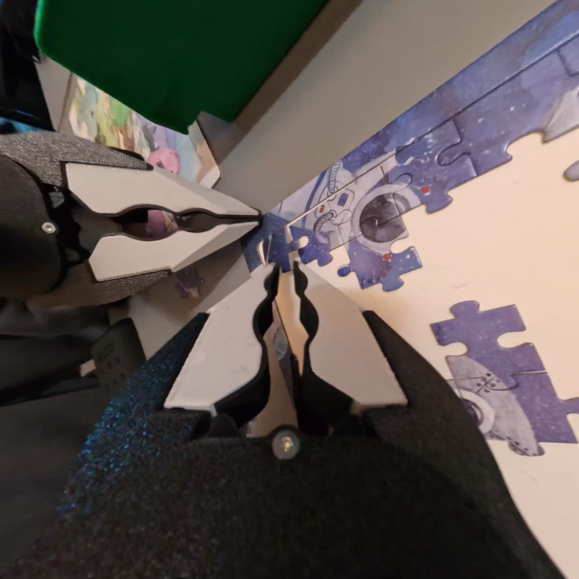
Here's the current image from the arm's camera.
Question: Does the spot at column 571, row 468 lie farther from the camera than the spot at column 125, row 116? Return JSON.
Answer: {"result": false}

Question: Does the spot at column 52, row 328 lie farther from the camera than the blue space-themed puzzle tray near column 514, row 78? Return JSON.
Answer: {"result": true}

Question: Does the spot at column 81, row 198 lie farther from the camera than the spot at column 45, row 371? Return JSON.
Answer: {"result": false}

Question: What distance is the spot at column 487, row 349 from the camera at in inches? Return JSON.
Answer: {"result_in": 4.1}

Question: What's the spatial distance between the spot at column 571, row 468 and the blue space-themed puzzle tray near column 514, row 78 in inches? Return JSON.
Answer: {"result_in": 5.9}

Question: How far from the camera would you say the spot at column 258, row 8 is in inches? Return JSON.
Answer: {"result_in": 4.6}

